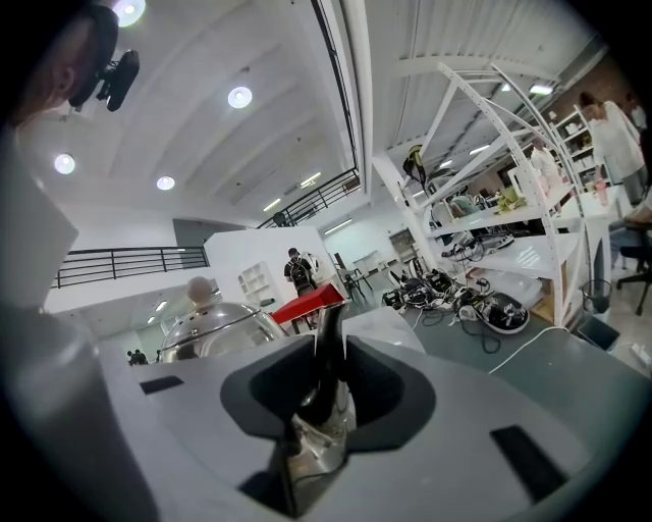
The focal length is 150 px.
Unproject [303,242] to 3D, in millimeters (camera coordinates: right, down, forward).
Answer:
(-673, -483, 3933)

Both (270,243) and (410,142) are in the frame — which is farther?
(270,243)

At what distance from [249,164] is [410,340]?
7180mm

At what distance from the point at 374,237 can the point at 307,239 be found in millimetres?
3107

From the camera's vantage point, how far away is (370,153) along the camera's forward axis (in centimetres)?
241.1

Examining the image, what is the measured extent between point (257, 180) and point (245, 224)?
8.355 ft

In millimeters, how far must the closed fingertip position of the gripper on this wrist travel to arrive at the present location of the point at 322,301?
1520

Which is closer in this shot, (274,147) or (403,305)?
(403,305)

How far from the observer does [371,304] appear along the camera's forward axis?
10.075 ft

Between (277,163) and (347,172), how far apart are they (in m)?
3.17

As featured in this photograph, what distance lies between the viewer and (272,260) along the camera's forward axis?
13.447ft

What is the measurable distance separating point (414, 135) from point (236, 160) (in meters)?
5.83

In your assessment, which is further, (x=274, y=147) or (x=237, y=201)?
(x=237, y=201)

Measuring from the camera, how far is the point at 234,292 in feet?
14.12

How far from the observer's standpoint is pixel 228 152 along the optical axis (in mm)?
4181

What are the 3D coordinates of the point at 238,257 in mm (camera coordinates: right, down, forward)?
(-2702, -100, 4230)

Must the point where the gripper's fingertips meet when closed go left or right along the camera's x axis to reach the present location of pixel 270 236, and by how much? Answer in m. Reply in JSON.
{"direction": "left", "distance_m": 1.603}

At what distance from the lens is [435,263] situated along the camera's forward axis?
2252 millimetres

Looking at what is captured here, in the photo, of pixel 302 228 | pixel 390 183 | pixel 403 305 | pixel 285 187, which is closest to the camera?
pixel 403 305

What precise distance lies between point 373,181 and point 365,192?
1285 mm

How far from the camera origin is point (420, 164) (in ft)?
4.33

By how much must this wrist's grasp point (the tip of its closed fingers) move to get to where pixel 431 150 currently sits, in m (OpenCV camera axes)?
(1.078, -1.209, 1.123)

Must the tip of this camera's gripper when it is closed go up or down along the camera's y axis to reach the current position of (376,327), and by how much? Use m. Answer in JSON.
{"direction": "down", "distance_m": 0.138}

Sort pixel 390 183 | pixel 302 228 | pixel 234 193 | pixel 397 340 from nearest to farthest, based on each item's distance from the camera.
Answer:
pixel 397 340
pixel 390 183
pixel 302 228
pixel 234 193

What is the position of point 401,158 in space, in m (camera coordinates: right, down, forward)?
(1.753, -2.463, 3.108)

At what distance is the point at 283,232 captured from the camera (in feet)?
13.09

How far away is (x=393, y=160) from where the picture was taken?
310.8 centimetres
